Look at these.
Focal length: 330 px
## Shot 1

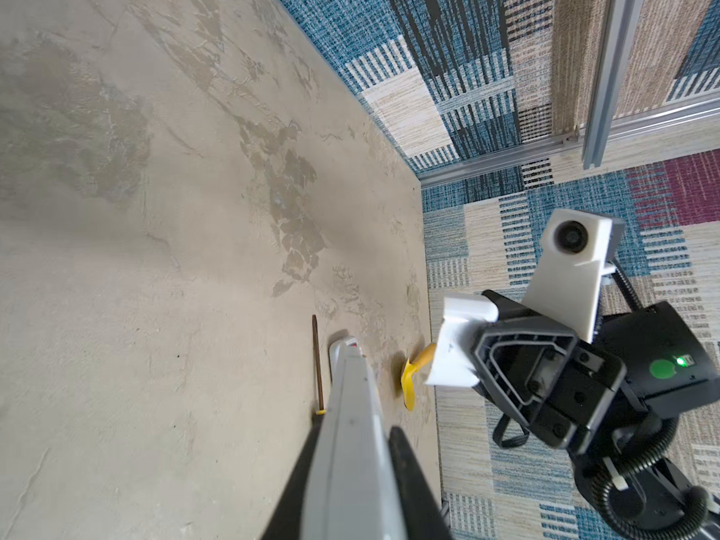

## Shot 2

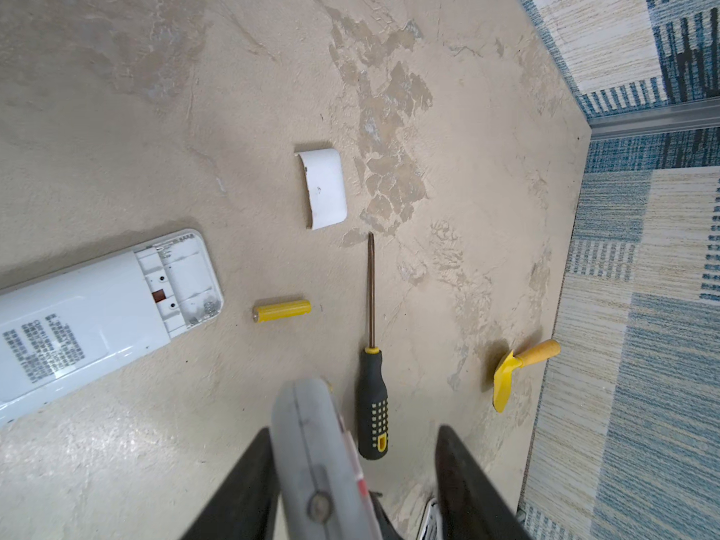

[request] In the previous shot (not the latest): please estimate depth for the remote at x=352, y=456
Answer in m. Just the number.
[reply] 0.065
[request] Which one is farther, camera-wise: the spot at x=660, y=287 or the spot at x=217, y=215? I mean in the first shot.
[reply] spot at x=660, y=287
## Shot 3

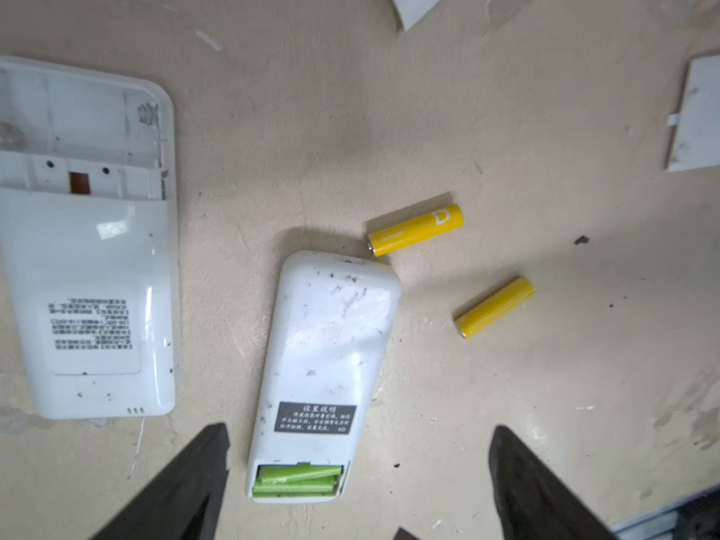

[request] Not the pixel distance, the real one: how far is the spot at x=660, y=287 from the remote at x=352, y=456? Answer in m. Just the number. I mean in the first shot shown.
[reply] 0.818
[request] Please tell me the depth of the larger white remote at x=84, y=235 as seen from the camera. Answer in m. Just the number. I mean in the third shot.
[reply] 0.113
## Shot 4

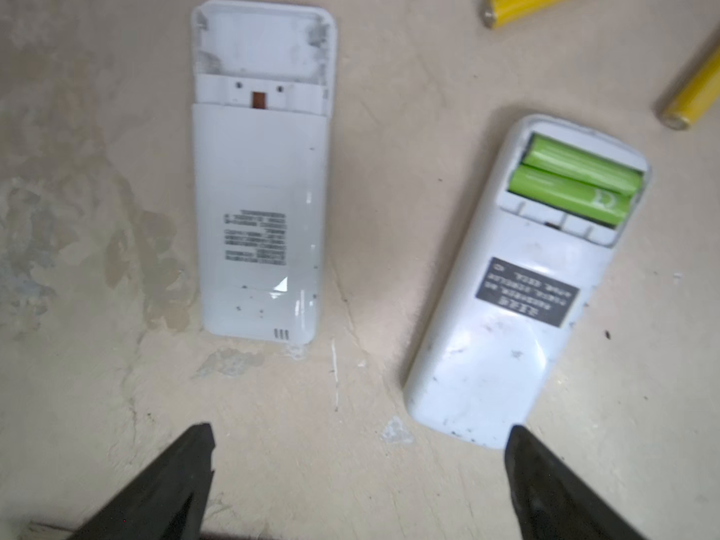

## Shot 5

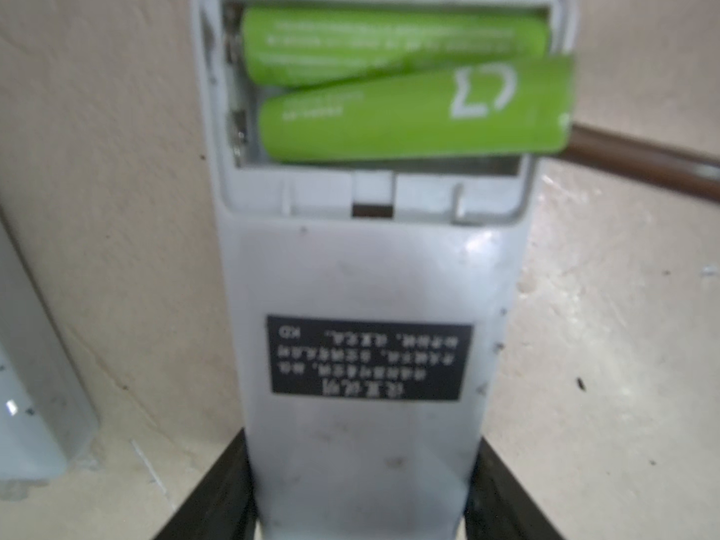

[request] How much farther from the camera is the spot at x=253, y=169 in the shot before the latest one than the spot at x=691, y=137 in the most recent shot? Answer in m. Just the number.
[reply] 0.066
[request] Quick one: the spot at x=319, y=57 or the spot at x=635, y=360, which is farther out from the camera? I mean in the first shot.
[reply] spot at x=319, y=57
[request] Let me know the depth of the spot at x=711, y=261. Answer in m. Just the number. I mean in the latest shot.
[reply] 0.073
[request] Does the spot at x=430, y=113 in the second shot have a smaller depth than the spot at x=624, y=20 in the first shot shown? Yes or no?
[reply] yes
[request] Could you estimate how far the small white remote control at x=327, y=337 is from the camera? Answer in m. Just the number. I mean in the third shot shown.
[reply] 0.147
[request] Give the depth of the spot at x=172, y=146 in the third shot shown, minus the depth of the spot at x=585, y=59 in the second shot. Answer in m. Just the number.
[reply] -0.412
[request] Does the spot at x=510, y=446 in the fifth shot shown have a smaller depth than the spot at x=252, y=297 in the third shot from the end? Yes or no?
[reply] yes
